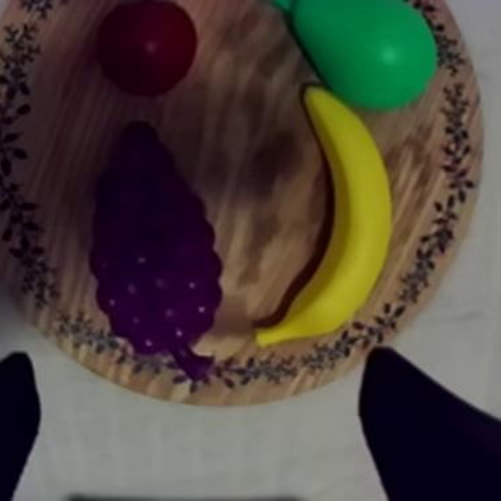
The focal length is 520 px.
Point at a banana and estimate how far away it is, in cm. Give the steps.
Pixel: (333, 295)
Endpoints: (313, 336), (357, 118)
Span in pixels = sqrt((357 - 313)^2 + (336 - 118)^2) = 222 px
Actual span ≈ 12.1 cm
Depth = focal length * actual span / span in pixels = 520 * 12.1 / 222 = 28.3 cm
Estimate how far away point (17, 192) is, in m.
0.243
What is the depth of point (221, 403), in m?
0.300
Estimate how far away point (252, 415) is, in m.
0.319
